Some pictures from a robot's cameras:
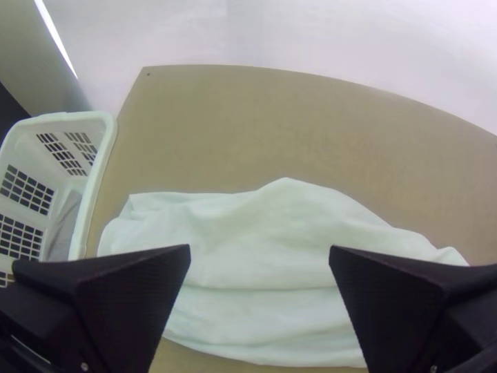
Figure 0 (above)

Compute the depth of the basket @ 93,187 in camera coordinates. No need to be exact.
0.30 metres

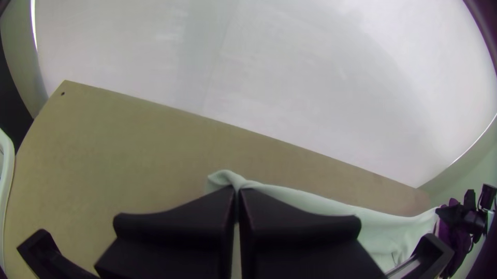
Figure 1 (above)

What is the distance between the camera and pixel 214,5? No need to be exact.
0.23 metres

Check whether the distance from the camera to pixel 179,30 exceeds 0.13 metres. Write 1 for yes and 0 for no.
1

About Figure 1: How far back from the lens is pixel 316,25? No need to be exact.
0.25 metres

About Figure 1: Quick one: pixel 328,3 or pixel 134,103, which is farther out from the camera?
pixel 328,3

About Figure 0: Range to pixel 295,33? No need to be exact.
0.45 metres

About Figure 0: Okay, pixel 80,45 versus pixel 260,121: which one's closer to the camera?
pixel 260,121

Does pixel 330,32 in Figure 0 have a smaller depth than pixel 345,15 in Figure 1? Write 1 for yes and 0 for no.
0

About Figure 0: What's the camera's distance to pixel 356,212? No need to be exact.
0.27 metres

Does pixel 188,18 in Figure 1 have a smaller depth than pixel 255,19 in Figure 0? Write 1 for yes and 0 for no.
1

